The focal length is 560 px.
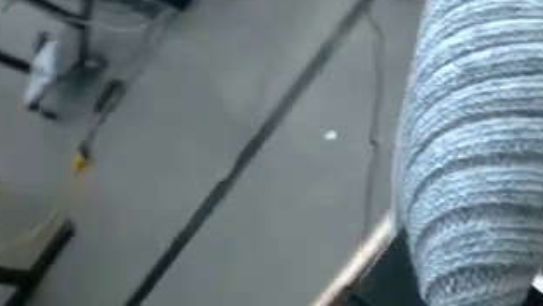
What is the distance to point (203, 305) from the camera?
6.815 feet

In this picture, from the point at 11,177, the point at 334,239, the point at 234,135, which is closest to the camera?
the point at 334,239

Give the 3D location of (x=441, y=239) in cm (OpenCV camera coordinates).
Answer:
(2.4, 1.2, 7.5)

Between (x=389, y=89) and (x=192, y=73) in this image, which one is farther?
(x=192, y=73)

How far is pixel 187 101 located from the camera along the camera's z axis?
104.57 inches

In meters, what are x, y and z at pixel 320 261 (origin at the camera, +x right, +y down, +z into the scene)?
(0.156, 0.339, 1.739)

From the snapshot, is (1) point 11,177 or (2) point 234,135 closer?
(2) point 234,135

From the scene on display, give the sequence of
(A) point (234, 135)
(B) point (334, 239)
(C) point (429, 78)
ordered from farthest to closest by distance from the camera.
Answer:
(A) point (234, 135) > (B) point (334, 239) > (C) point (429, 78)

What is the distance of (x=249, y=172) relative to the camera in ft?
7.06

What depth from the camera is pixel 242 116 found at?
2.31 m

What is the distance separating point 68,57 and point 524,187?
364.3 centimetres

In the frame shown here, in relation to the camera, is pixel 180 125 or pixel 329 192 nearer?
pixel 329 192

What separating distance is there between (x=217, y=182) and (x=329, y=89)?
606mm

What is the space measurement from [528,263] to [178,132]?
257.6cm

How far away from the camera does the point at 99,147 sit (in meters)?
3.10

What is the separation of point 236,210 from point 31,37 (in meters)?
2.51

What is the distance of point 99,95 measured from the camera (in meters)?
3.31

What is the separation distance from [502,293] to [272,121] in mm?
2087

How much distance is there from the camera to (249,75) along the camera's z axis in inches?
93.57

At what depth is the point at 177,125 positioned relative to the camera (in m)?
2.65

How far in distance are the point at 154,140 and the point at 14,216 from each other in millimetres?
1316

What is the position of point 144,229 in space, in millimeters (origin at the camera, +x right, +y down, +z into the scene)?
(-530, 329, 2541)

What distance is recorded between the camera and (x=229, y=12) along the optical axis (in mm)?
2663
